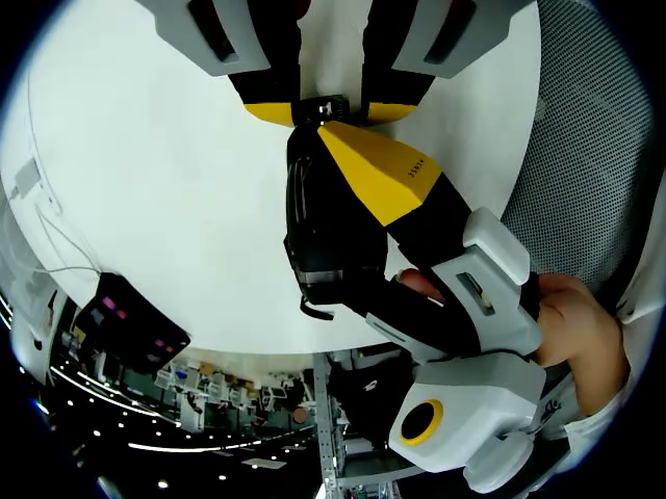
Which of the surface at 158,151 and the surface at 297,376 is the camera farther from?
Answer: The farther one is the surface at 297,376.
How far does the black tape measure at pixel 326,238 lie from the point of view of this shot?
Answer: Maybe 0.097 m.
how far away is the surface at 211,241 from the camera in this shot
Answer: 0.193 m, roughly.
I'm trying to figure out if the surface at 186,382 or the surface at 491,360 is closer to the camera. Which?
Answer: Looks like the surface at 491,360.
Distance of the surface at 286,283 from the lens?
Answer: It's 0.255 m away.
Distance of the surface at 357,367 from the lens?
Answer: Around 0.936 m.
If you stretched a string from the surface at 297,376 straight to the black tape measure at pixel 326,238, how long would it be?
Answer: Straight line: 4.394 m.
